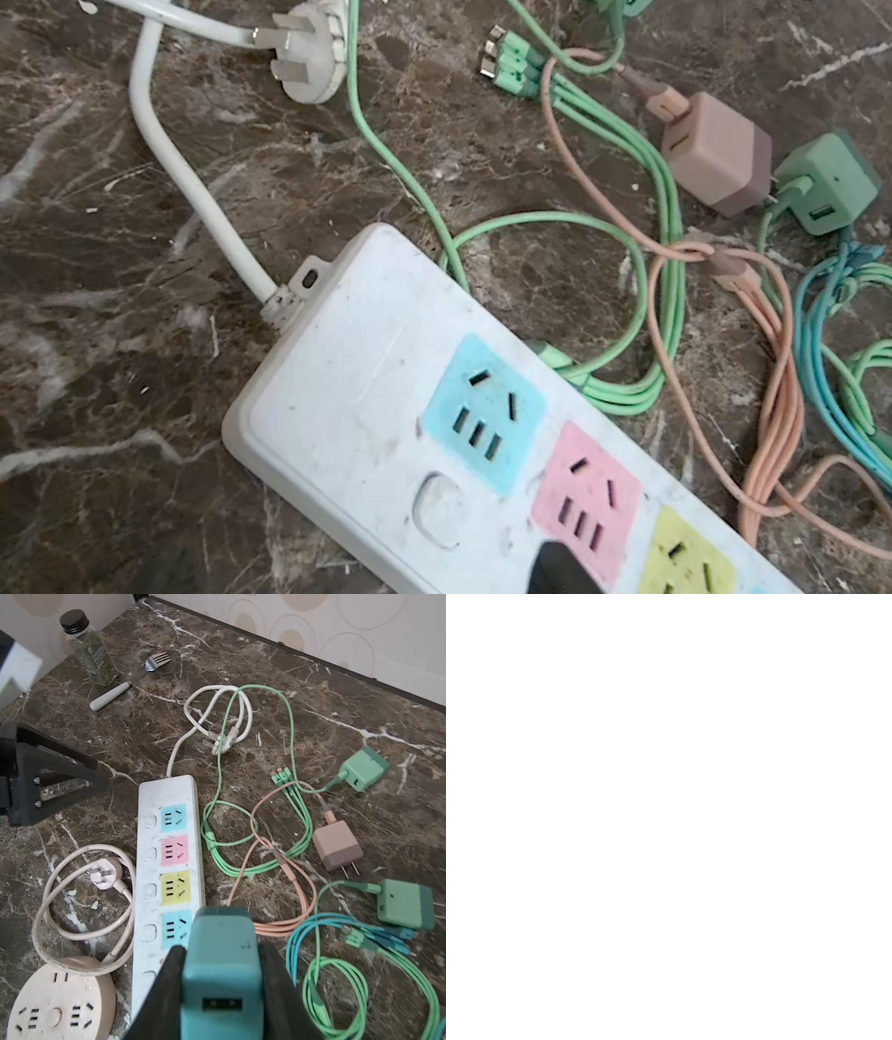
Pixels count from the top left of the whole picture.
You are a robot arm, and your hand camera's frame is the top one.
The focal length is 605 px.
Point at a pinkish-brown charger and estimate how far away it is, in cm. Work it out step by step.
Pixel: (720, 149)
Endpoints: (679, 186), (731, 108)
Span in the image = √((731 - 679)² + (186 - 108)²) = 94 px
Actual span ≈ 4.4 cm
Depth = focal length × actual span / span in the image = 605 × 4.4 / 94 = 28.3 cm
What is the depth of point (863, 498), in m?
0.279
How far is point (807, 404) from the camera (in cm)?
28.6
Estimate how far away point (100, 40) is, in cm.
21.0
